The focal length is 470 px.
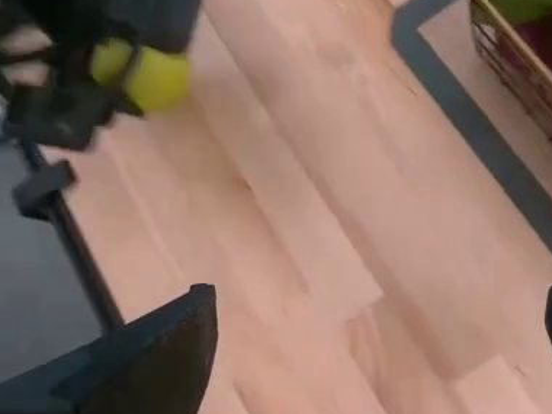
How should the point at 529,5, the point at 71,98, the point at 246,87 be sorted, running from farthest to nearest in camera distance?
the point at 246,87 > the point at 71,98 > the point at 529,5

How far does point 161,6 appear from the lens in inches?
10.59

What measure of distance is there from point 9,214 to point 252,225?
23.8 centimetres

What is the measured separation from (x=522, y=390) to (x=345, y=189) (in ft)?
0.650

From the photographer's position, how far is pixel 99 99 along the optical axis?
0.304 m

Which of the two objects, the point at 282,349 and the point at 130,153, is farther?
the point at 130,153

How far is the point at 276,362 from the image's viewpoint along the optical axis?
366 millimetres

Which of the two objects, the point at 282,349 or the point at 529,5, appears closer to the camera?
the point at 529,5

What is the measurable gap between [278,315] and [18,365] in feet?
0.784

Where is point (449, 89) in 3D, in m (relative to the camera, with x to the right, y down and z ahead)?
(0.139, -0.095, 0.365)

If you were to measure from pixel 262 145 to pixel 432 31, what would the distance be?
0.559ft

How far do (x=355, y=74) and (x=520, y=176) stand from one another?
15.8 centimetres

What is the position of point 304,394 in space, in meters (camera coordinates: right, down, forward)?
(0.022, 0.143, 0.355)

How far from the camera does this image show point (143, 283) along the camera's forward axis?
41.6 centimetres

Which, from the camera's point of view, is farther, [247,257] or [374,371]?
[247,257]

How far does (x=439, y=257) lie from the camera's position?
34.3 centimetres

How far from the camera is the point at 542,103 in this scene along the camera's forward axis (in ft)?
0.966

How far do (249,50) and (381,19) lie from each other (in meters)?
0.118

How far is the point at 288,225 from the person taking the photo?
0.385 m

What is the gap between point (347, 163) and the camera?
14.96 inches

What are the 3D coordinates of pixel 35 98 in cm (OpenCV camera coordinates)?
(-13.7, -6.3, 29.6)

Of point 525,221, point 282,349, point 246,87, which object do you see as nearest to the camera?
point 525,221

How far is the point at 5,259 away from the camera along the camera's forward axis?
46.5cm
